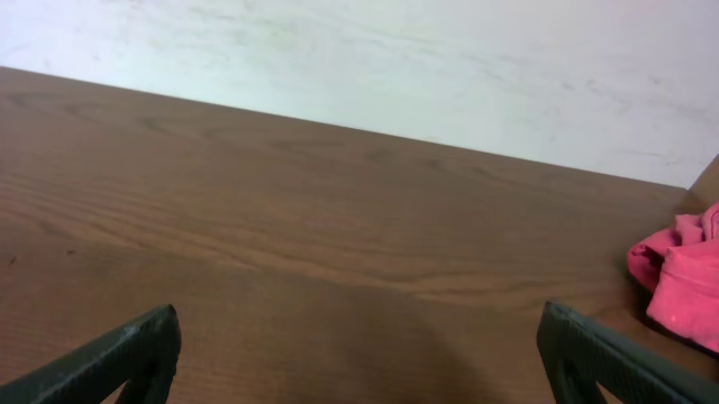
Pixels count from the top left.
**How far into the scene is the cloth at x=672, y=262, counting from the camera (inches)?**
12.4

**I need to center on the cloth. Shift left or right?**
right

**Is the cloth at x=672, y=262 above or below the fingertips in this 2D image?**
above

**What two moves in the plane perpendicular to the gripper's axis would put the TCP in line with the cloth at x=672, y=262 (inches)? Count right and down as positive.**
[10.8, 4.3]

